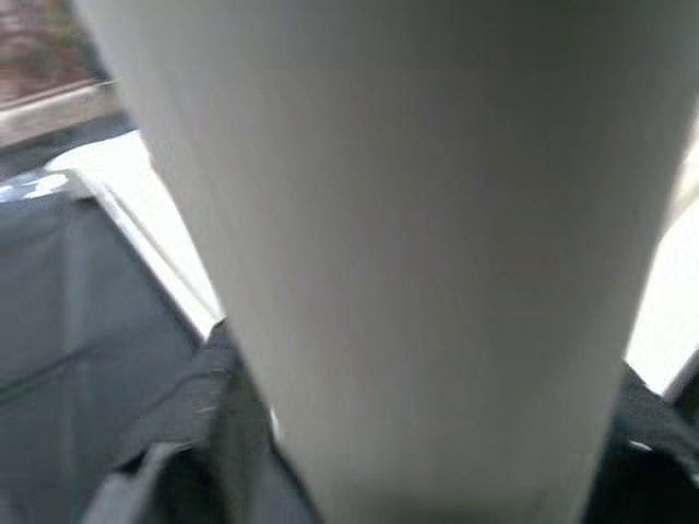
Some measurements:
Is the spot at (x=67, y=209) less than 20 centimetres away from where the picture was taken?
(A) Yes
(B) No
B
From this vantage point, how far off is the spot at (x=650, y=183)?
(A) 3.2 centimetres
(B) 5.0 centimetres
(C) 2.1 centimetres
B
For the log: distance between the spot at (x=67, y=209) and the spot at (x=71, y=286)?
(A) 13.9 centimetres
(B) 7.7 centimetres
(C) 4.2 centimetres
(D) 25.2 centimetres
A
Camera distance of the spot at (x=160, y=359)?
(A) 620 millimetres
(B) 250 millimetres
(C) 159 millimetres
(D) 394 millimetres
B
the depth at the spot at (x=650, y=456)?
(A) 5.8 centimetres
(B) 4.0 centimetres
A
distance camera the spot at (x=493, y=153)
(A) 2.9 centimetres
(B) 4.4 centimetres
B
